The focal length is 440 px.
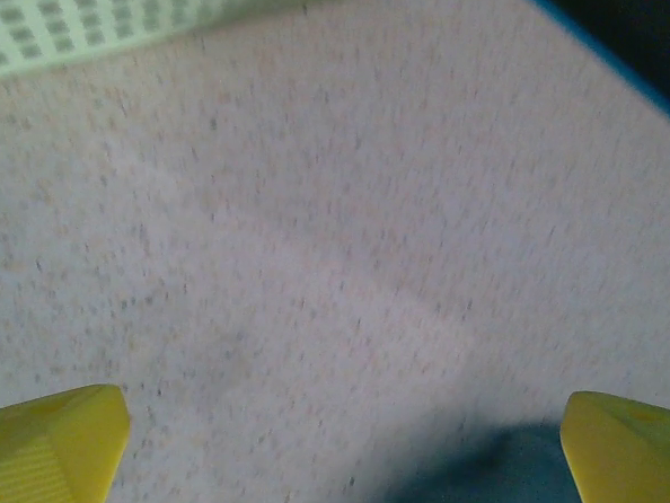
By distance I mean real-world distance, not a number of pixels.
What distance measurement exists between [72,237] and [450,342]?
0.241m

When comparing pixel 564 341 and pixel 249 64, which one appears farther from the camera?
pixel 564 341

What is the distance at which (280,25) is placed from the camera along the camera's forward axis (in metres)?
0.285

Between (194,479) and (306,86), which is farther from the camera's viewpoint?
(306,86)

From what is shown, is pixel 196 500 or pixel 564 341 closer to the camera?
pixel 196 500

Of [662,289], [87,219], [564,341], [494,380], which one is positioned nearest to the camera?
[87,219]

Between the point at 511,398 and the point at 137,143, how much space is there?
301mm

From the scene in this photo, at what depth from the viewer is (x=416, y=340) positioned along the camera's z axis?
29.5 centimetres

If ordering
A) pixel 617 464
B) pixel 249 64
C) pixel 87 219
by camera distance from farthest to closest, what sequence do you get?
1. pixel 249 64
2. pixel 87 219
3. pixel 617 464

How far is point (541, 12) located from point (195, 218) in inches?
13.56

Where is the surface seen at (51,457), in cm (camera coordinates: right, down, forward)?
(-4.7, 3.4, 7.2)

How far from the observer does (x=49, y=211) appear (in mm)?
225

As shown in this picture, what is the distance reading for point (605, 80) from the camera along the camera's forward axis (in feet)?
1.305

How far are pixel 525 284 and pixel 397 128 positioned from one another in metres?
0.153

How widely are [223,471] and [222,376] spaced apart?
0.171 feet

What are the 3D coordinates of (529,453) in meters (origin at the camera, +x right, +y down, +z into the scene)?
(0.137, 0.142, 0.305)

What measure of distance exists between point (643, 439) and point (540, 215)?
308 millimetres

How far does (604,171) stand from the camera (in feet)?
1.252

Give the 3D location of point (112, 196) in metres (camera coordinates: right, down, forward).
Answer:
(-0.121, -0.030, 0.237)

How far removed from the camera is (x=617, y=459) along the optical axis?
0.075 m

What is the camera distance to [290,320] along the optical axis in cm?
26.5

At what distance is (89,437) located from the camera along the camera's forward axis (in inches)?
3.21

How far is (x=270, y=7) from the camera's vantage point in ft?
0.880
